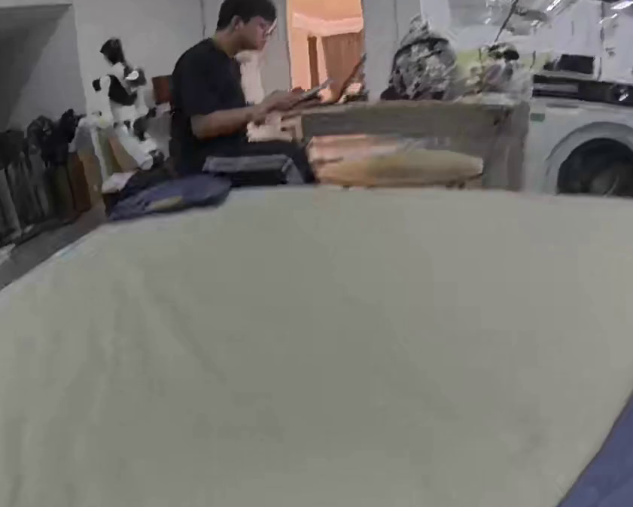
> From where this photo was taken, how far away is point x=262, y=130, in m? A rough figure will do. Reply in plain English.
Point x=262, y=130 appears at a camera distance of 1.75 m.
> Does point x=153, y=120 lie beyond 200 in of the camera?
No.
